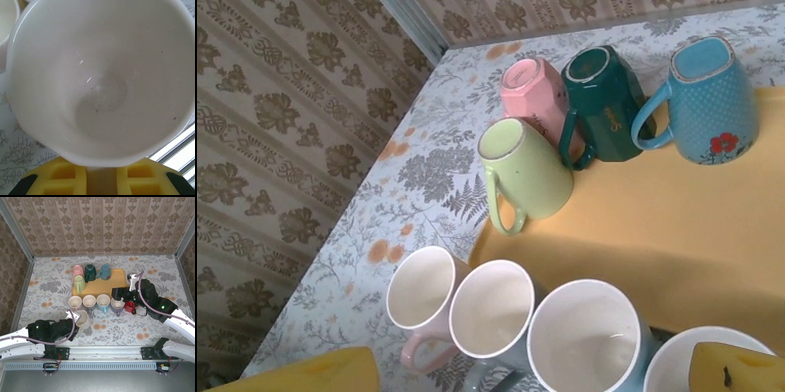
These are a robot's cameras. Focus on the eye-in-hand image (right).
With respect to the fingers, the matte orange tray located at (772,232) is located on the right.
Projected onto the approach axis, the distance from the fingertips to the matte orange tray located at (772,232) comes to 9.2 in.
